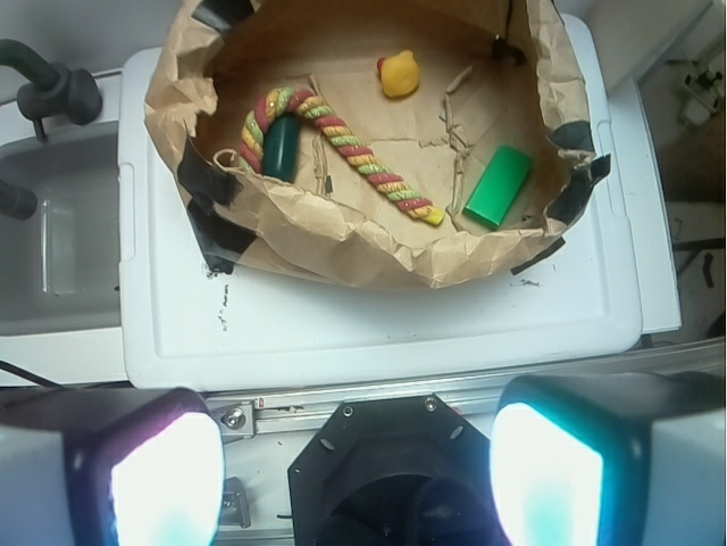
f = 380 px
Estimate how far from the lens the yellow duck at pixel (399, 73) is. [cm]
Approximately 28.3 cm.
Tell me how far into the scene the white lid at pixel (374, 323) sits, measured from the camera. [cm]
Around 29.0 cm.
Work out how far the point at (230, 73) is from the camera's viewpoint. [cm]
Somewhere near 30.4 cm.
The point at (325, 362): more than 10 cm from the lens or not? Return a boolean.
True
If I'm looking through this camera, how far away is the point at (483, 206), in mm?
It's 280 mm away.
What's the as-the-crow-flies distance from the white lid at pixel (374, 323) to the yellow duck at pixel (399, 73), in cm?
Straight line: 19.4 cm.
